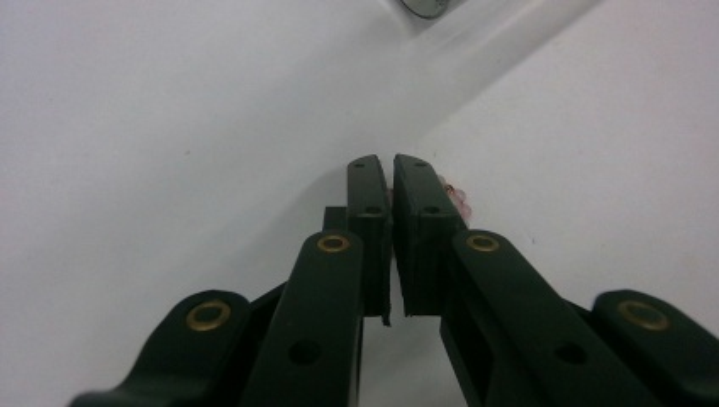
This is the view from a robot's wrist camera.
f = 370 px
(1) What is the distance between the camera and point column 16, row 278 in cm? Roughly is fine.
Solution: roughly 11 centimetres
(2) Is the camera closer to point column 589, row 368 than to point column 256, row 105? Yes or no?
Solution: yes
(3) Estimate the distance from the camera to point column 484, row 158. Use cm. Roughly is fine.
Solution: roughly 11 centimetres
(4) Looking at this photo, what's the depth of point column 231, row 92 in cm? Roughly is fine.
Solution: roughly 12 centimetres
(5) From this vantage point, how far off is point column 200, row 128 in cm? Roughly is fine.
Solution: roughly 12 centimetres
(6) how far is point column 589, row 368 from point column 16, row 278 in real life
Use cm. Roughly is fine.
Solution: roughly 15 centimetres
(7) depth of point column 531, row 173
Use cm. Roughly is fine.
Solution: roughly 11 centimetres
